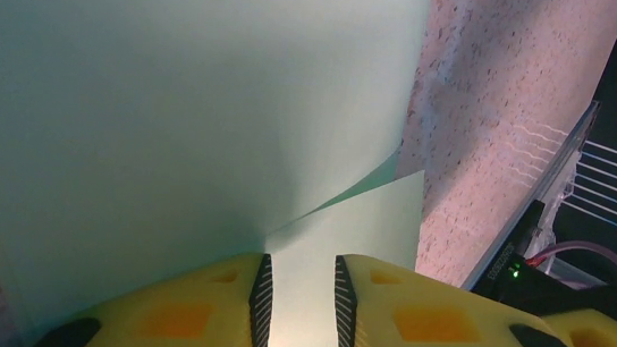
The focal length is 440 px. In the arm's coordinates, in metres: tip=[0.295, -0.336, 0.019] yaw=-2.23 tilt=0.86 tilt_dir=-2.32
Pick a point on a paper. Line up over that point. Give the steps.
Paper: pixel (377, 225)
Spot straight below the gripper: (272, 251)
Gap right in the image ≈ 0.042 m
Gap up in the image ≈ -0.022 m, after correcting for the viewing angle (in raw pixels, the point is above the landing spot)
Image right, in the arm's axes = (cos(yaw), sin(yaw)) = (cos(-2.23), sin(-2.23)) = (-0.612, -0.790)
Image up, in the arm's axes = (-sin(yaw), cos(yaw)) = (0.790, -0.612)
Move = gap right × image right + gap up × image up = 0.042 × (-0.612, -0.790) + (-0.022) × (0.790, -0.612) = (-0.043, -0.020) m
Goal = tip + move = (0.295, -0.336) + (-0.043, -0.020) = (0.252, -0.356) m
Length of the move = √((-0.043)² + (-0.020)²) = 0.047 m
Lined up already (within 0.02 m)? 0.047 ≥ 0.02, so no
